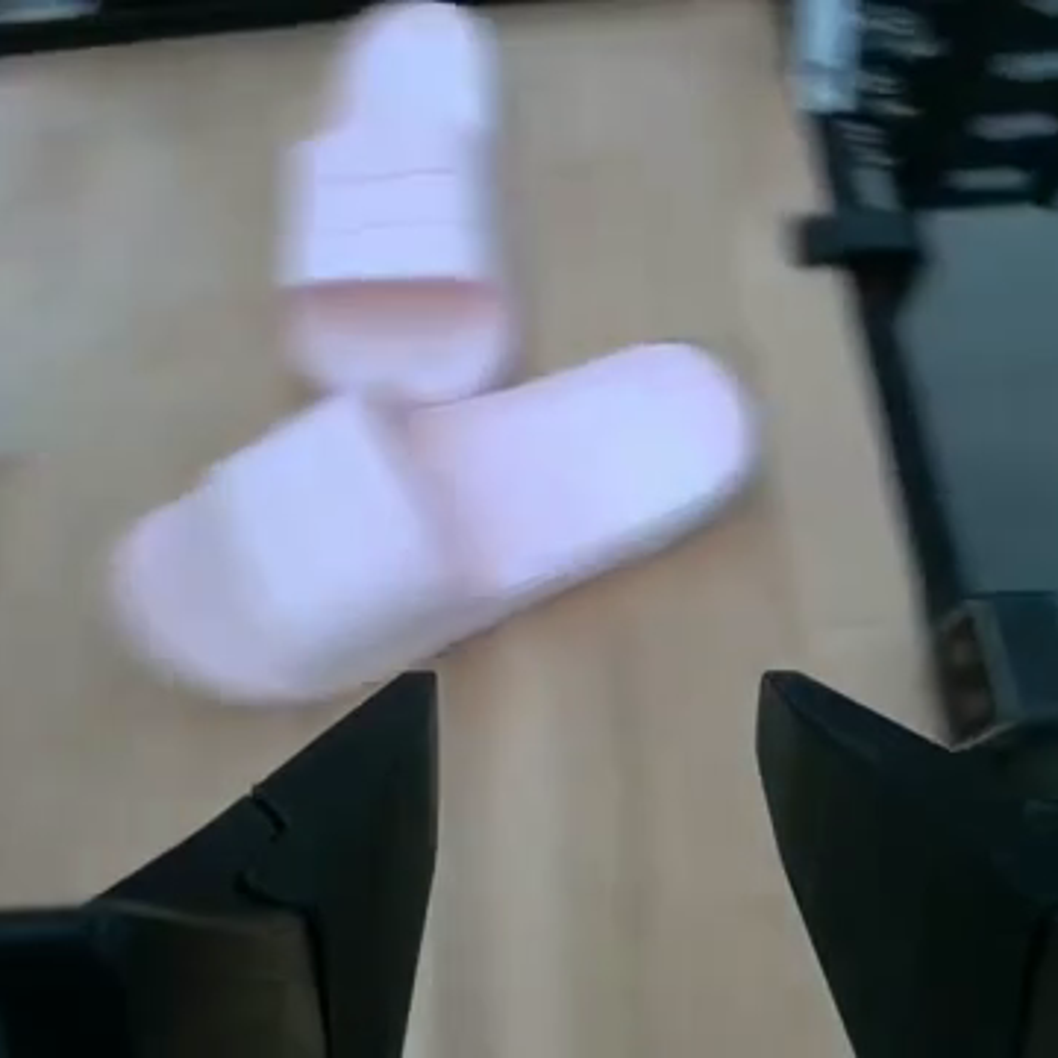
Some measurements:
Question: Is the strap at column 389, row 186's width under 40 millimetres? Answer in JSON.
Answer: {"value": false}

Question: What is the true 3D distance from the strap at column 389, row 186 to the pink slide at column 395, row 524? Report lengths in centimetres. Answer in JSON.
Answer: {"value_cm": 18.9}

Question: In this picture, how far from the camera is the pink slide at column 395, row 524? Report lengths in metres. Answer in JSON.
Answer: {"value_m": 0.325}

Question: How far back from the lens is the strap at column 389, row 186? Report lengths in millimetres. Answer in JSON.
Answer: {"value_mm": 431}

